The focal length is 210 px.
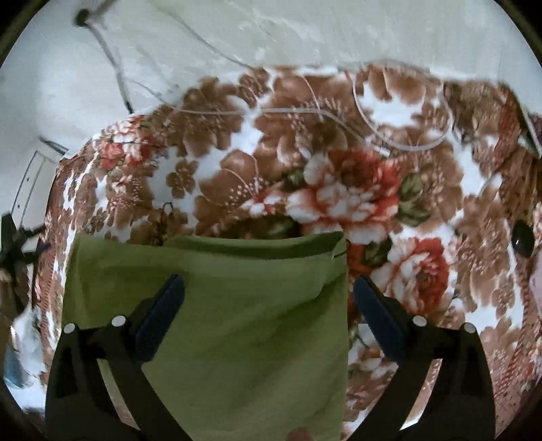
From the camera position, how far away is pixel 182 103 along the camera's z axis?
41.3 cm

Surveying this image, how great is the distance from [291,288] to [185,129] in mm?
384

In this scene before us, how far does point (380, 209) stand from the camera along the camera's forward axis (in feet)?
0.90

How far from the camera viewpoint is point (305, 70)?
29.6 centimetres

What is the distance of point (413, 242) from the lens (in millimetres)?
247

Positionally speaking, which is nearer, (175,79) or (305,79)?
(305,79)

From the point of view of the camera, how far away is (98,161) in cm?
49.0

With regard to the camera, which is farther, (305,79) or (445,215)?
(305,79)

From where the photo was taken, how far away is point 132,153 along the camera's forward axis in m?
0.45

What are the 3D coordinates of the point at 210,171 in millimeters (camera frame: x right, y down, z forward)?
(-108, -87, 360)

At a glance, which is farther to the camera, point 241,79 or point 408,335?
point 241,79

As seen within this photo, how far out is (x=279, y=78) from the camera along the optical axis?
1.025ft

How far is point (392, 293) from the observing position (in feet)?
0.78

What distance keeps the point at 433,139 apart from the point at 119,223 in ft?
2.20

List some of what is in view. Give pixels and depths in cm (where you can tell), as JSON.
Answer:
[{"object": "blanket", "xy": [373, 190], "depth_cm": 28.0}, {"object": "green cloth", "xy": [237, 322]}]

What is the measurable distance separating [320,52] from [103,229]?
644mm

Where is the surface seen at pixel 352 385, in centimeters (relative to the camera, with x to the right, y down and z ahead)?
(11.5, 23.2, 20.7)

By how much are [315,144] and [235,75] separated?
0.23 meters
